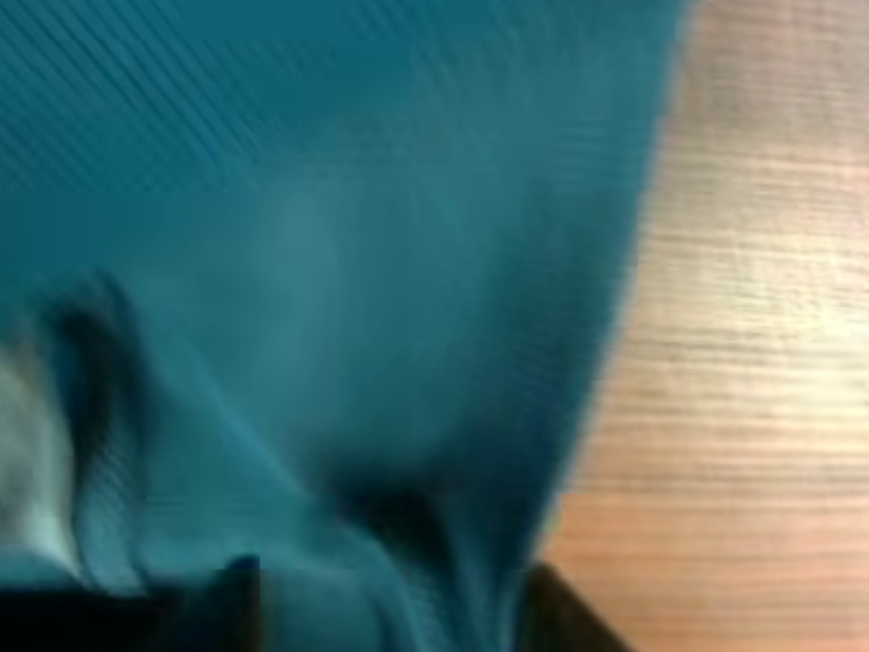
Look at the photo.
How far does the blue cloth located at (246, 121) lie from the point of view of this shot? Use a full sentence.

The estimated depth of the blue cloth from the camera is 12.0 cm.

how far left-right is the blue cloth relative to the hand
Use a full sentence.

The left/right gap between the gripper fingers and the blue cloth measures 2.5 cm to the left.

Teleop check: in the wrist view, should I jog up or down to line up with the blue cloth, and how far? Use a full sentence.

In the end effector frame, the vertical misalignment between the approach axis and the blue cloth is 4.8 cm up.

